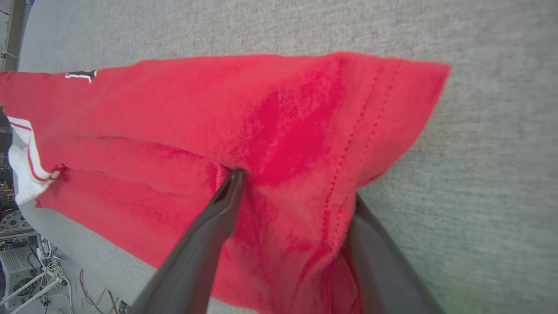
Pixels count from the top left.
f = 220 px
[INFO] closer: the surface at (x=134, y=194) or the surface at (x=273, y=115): the surface at (x=273, y=115)
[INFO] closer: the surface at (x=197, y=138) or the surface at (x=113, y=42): the surface at (x=197, y=138)
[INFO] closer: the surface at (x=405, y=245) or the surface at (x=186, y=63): the surface at (x=405, y=245)
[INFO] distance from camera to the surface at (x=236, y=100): 9.7 centimetres
